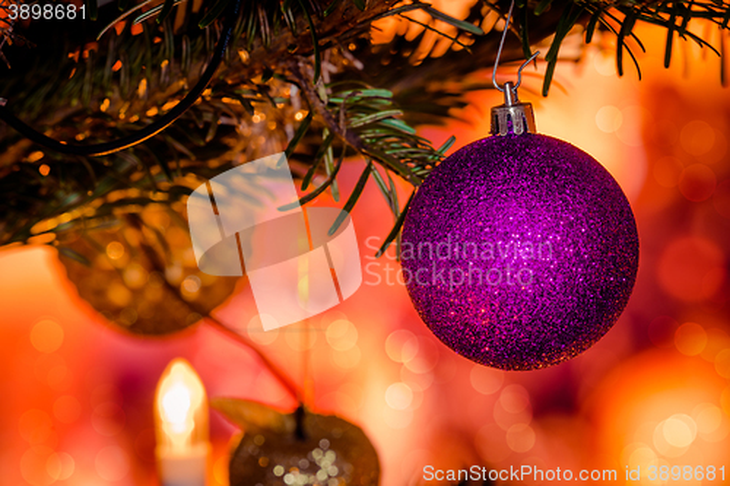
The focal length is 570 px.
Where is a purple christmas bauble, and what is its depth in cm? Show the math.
Position in the image: (519, 250)
Edges: (413, 302), (627, 200)
Size in the image = sqrt((627 - 413)^2 + (302 - 200)^2) = 237 px
Actual size: about 6.0 cm
Distance from the camera = focal length * actual size / size in the image = 570 * 6.0 / 237 = 14.4 cm
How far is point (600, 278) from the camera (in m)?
0.144
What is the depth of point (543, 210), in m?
0.140
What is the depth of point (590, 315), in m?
0.146
